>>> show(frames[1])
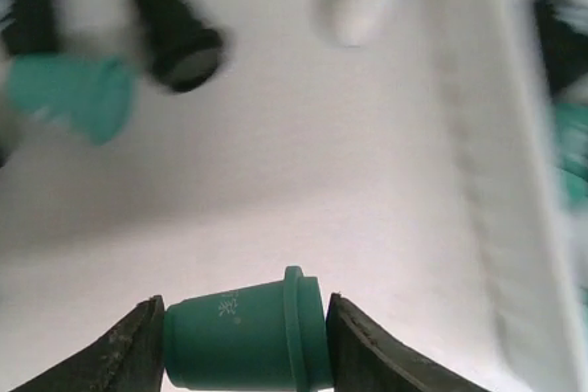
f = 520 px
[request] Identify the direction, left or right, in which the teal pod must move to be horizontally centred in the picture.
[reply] Right
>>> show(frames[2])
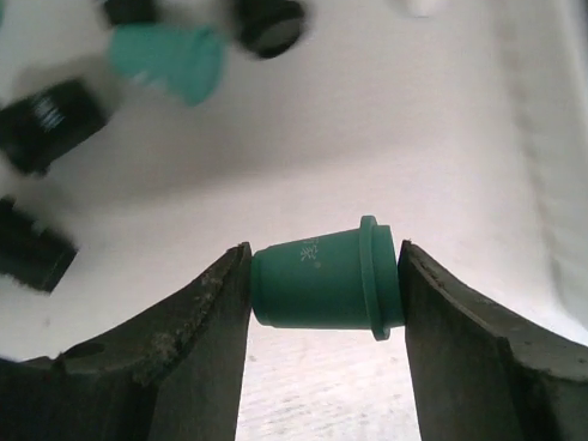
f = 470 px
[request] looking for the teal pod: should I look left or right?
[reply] Left
